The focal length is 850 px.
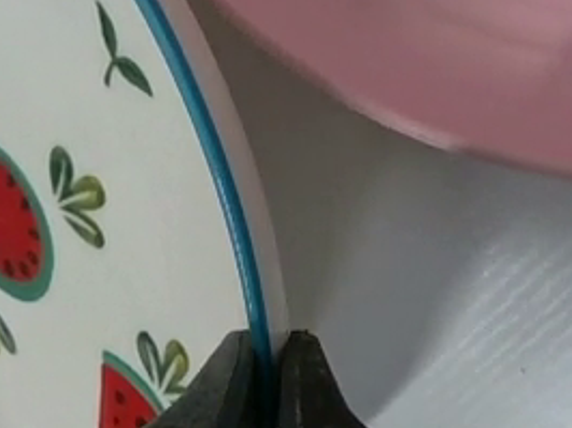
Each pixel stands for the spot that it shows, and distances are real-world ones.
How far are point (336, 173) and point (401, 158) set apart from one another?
15mm

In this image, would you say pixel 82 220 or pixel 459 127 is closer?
pixel 459 127

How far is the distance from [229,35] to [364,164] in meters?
0.039

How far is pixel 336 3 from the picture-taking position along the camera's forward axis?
0.482 ft

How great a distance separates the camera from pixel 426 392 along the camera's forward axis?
0.187m

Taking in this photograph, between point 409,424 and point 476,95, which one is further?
point 409,424

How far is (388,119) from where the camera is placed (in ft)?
0.449

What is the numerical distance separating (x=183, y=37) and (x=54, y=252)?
8.6cm

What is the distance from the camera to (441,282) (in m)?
0.174

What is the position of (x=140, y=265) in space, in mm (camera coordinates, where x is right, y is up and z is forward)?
(-32, -11, 187)

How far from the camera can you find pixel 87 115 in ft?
0.588

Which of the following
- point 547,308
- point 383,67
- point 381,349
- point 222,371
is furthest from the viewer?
point 381,349

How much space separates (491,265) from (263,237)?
0.173 ft

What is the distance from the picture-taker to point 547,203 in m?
0.157

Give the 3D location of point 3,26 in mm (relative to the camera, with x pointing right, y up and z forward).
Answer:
(-61, 40, 184)

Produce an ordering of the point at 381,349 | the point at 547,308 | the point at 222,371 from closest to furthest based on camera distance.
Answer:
1. the point at 222,371
2. the point at 547,308
3. the point at 381,349

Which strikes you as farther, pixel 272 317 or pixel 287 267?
pixel 287 267

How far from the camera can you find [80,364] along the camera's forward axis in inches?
8.48

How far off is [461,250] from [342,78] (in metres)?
0.049

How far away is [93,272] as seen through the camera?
0.198 meters

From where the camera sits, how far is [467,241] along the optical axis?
16.8cm

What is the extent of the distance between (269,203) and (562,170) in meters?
0.076

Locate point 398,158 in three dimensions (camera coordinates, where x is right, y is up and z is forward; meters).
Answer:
(0.022, 0.011, 0.168)
